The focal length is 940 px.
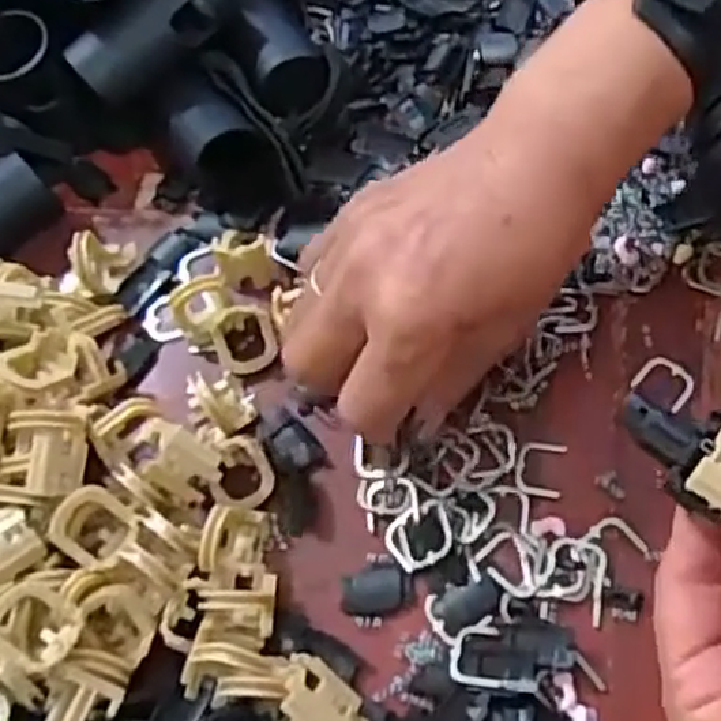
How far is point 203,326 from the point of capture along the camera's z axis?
0.359 m

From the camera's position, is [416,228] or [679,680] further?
[416,228]

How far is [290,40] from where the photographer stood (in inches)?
14.51

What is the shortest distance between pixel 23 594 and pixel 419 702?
12.2cm

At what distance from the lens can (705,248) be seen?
333 millimetres

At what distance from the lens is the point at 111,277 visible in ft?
1.260

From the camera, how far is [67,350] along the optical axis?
347mm

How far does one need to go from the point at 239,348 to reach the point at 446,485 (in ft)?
0.311

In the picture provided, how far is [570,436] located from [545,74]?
122mm

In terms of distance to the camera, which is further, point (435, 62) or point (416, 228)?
point (435, 62)

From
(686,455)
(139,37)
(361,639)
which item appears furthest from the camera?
(139,37)

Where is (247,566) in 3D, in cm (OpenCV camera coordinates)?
(-3.6, 6.6, 32.3)

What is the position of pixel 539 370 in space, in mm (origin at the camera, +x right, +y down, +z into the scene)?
(64, 3, 330)

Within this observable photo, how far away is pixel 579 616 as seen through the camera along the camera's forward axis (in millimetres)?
295

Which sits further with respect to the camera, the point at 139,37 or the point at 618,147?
the point at 139,37

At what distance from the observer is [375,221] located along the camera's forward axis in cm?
28.4

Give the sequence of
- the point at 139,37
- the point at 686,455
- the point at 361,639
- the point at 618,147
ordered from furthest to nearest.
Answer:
the point at 139,37 > the point at 361,639 > the point at 618,147 > the point at 686,455

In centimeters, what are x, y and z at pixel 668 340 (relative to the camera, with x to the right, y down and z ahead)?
(11.0, -0.7, 32.6)

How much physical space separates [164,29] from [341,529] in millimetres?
197

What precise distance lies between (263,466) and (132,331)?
0.082 metres

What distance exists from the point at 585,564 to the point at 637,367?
71 millimetres

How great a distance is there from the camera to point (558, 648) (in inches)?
11.38

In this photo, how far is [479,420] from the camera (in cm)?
32.8
